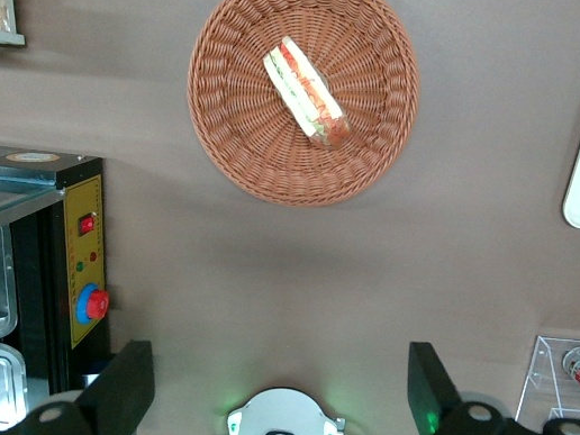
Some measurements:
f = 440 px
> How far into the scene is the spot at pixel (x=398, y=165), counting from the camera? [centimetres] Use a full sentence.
Looking through the camera, the spot at pixel (x=398, y=165) is about 61.7 centimetres away.
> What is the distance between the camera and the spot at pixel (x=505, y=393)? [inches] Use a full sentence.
The z-distance from the camera to the spot at pixel (x=505, y=393) is 28.1 inches.
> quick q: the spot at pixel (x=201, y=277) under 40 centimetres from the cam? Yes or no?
No.
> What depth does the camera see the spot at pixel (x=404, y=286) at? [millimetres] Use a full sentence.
From the viewpoint of this photo, the spot at pixel (x=404, y=286) is 672 millimetres away.
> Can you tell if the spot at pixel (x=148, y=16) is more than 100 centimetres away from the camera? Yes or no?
No.
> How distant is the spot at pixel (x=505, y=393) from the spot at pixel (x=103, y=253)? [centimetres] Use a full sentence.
Taking depth into account, the spot at pixel (x=103, y=253) and the spot at pixel (x=505, y=393) are 68.9 centimetres apart.
